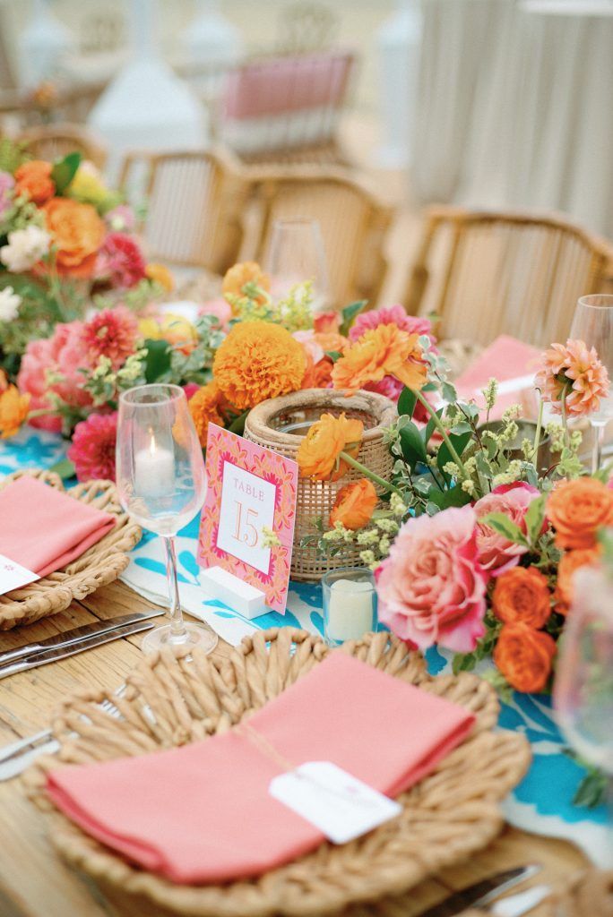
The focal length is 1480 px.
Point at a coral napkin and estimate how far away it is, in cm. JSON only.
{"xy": [235, 773], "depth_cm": 97.6}
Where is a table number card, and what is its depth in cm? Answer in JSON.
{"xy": [246, 513], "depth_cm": 122.9}
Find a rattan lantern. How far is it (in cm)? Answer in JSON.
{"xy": [317, 493], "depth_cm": 120.0}
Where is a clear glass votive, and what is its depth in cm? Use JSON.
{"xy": [349, 604], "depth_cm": 111.4}
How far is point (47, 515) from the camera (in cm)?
132.8
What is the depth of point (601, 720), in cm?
83.0
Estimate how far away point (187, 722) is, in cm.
102.5
